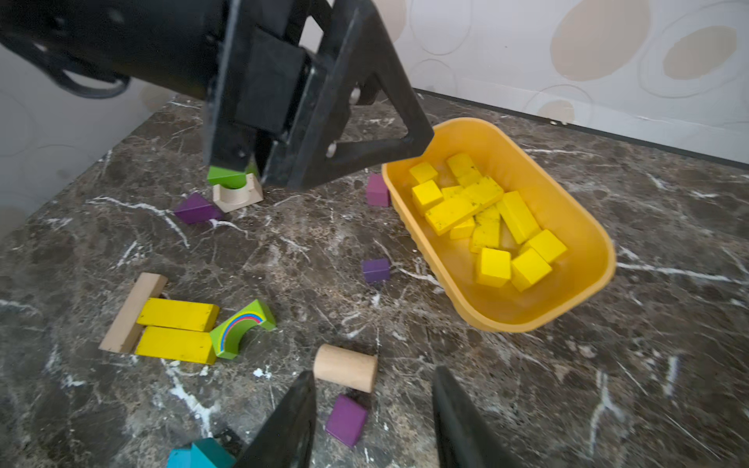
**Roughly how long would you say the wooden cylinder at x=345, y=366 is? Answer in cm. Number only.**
6.2

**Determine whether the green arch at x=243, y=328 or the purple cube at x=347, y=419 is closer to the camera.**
purple cube

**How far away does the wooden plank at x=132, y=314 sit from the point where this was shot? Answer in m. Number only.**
0.318

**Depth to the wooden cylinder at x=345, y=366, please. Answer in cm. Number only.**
25.5

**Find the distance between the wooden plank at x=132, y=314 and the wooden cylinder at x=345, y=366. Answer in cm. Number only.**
27.4

